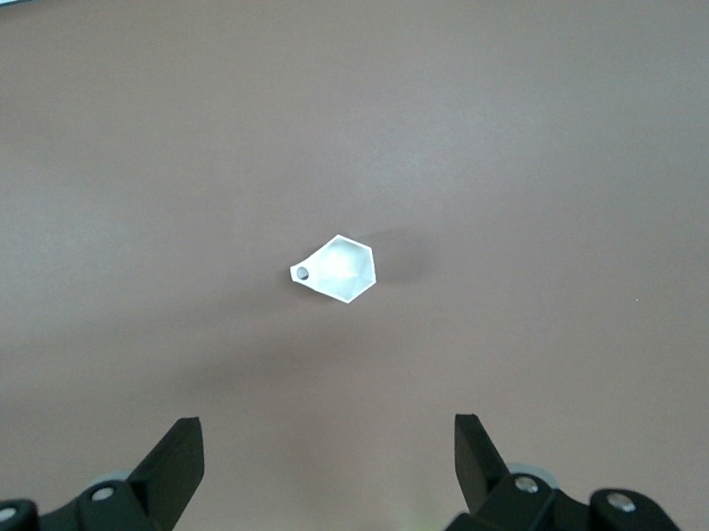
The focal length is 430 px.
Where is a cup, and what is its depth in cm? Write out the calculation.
Position in the image: (338, 270)
Opposite edges: (313, 290), (371, 249)
Apparent size = √((371 - 313)² + (290 - 249)²) = 71 px
Physical size ≈ 10.1 cm
Distance from the camera = focal length × physical size / apparent size = 430 × 10.1 / 71 = 61.2 cm
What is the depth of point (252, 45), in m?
0.593
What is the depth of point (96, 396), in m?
0.673
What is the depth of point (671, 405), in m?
0.651
